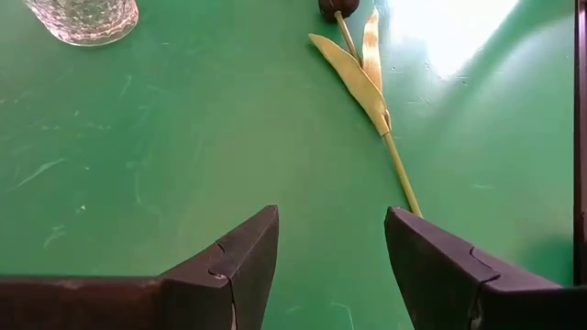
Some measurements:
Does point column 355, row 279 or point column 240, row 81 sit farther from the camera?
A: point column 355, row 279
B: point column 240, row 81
B: point column 240, row 81
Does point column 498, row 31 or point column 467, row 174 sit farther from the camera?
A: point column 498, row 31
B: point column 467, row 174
A: point column 498, row 31
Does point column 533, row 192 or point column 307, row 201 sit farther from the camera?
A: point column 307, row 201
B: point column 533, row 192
B: point column 533, row 192
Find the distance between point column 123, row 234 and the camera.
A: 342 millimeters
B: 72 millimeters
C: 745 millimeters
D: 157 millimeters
D: 157 millimeters
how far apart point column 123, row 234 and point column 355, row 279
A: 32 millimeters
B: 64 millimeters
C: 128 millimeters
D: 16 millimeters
C: 128 millimeters
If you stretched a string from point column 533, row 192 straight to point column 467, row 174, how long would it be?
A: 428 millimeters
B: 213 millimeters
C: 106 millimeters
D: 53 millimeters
D: 53 millimeters
